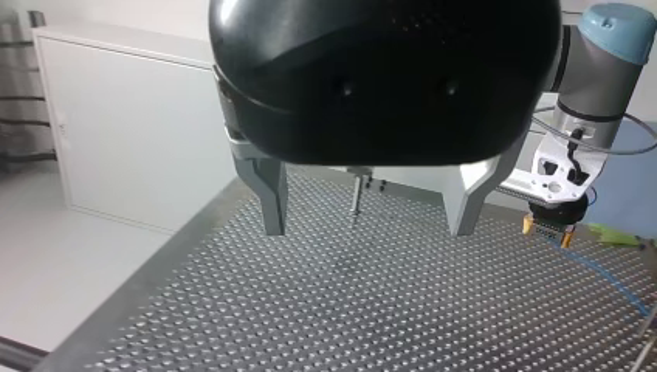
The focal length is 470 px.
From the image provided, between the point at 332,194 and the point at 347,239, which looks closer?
the point at 347,239

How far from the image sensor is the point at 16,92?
2030 millimetres

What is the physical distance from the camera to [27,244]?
1778 millimetres

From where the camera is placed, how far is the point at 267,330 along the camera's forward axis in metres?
0.594

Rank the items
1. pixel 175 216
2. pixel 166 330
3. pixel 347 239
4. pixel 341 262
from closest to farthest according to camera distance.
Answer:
pixel 166 330 < pixel 341 262 < pixel 347 239 < pixel 175 216

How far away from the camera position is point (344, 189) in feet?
3.113

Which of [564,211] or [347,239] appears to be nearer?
[564,211]

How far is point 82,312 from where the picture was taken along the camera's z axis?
1.525 meters

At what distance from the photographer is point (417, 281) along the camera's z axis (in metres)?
0.719

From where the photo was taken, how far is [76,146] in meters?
1.821

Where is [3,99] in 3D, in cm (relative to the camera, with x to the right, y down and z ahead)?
(-144.6, -44.2, 206.2)

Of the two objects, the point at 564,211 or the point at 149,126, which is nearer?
the point at 564,211

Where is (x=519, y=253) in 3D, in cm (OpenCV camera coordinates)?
(32.4, 9.2, 82.2)

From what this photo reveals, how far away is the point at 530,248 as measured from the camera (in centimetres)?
83.9

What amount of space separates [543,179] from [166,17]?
59.32 inches

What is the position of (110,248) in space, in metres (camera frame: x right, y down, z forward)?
(-0.859, 0.185, 1.821)

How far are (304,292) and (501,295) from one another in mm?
299

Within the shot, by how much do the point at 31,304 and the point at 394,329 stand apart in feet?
4.579

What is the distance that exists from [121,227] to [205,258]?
142.1cm

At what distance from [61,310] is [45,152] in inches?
37.28

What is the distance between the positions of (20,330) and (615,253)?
1.594 m

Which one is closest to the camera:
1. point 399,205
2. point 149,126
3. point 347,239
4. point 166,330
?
point 166,330

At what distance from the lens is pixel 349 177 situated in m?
0.998
